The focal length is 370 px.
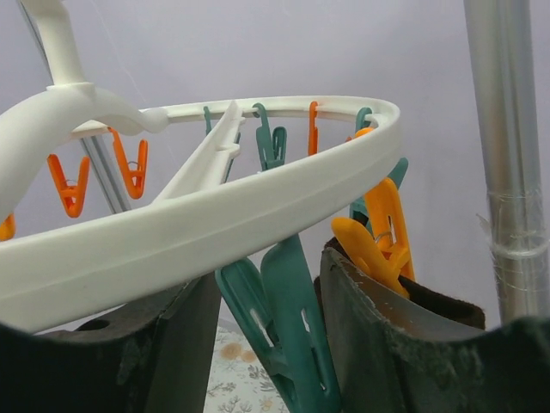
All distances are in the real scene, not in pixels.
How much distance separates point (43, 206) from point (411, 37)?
25.32 inches

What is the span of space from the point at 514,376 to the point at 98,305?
6.5cm

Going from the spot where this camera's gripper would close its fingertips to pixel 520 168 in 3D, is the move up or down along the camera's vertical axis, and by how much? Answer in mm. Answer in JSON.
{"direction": "up", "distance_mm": 35}

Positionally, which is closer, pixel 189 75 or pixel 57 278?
pixel 57 278

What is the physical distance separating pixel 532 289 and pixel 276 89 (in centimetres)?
33.8

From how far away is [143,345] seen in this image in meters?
0.063

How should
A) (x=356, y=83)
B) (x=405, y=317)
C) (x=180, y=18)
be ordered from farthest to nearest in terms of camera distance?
(x=180, y=18), (x=356, y=83), (x=405, y=317)

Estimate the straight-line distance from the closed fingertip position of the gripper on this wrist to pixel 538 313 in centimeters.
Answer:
12.8

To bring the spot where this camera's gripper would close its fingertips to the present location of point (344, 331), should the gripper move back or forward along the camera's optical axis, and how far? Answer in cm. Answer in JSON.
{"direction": "back", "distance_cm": 4.8}

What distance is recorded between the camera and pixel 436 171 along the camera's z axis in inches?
14.47

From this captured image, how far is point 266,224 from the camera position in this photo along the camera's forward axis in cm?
8.6

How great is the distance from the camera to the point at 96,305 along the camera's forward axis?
0.225ft

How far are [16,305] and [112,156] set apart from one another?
715 millimetres

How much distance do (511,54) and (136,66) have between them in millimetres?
537

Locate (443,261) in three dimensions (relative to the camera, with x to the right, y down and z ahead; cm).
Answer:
(18.4, 6.1, 40.6)

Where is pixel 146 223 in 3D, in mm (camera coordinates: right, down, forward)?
(-25, 3, 71)

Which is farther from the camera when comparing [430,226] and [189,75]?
[189,75]

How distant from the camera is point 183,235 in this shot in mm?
75

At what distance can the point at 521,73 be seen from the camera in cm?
13.3

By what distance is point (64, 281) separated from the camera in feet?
0.214

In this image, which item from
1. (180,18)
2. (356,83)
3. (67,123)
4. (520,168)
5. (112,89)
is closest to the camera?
(520,168)

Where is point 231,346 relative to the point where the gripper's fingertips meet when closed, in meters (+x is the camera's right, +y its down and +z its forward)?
(-0.076, 0.230, 0.512)

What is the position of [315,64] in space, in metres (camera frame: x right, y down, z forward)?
(0.043, -0.148, 0.391)

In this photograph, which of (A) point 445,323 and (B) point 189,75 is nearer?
(A) point 445,323

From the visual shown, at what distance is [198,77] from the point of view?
492 millimetres

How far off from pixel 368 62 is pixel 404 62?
35mm

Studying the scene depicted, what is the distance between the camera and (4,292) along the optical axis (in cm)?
6.2
